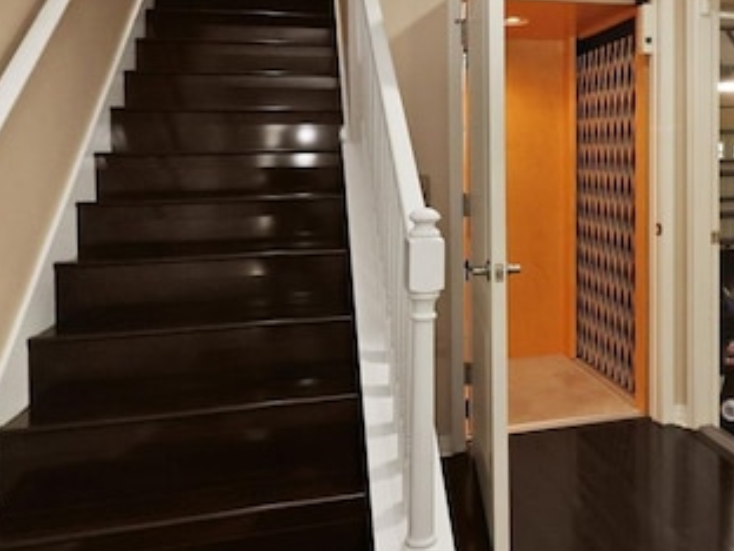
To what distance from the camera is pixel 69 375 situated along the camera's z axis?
2377 millimetres

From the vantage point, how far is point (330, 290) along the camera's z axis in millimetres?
2677

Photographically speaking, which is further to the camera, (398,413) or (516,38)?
(516,38)

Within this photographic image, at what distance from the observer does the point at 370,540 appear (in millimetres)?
2015

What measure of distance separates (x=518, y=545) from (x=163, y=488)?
116 cm

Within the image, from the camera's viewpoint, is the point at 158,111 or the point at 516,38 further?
the point at 516,38

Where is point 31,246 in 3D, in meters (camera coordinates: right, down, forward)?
(-0.95, -0.09, 2.44)

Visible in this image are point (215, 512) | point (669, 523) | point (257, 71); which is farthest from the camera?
point (257, 71)

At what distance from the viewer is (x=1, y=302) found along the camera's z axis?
2.22 m

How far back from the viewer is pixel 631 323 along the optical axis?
3860 millimetres

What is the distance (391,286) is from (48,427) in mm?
944

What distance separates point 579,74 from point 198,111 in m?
2.56

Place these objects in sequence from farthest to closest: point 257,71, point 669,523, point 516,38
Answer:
point 516,38, point 257,71, point 669,523

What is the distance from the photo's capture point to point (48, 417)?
2.23m

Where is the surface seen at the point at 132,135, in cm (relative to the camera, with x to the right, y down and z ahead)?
(-89, -55, 319)

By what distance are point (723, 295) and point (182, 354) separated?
257cm

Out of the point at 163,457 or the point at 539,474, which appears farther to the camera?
the point at 539,474

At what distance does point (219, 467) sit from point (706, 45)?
2707 millimetres

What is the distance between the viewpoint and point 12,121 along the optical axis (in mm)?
2282

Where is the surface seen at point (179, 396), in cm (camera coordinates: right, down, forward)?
(-51, 34, 229)

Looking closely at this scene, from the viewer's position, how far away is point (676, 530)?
2491 mm

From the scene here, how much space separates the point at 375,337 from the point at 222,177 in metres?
1.10

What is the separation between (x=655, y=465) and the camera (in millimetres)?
3049
